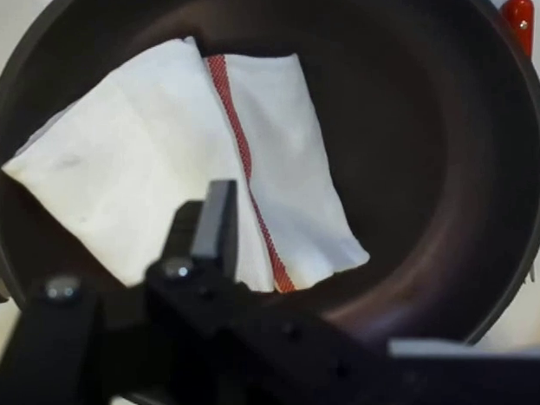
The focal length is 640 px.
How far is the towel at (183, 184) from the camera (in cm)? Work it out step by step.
Actual size ≈ 15.9 cm
Opposite edges: (66, 227), (321, 134)
Size in the image = √((321 − 66)² + (227 − 134)²) = 271 px
Distance from the camera = focal length × actual size ÷ size in the image = 640 × 15.9 ÷ 271 = 37.5 cm
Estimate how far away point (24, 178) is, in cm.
35.3
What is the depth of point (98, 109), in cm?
35.1
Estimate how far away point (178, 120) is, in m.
0.348
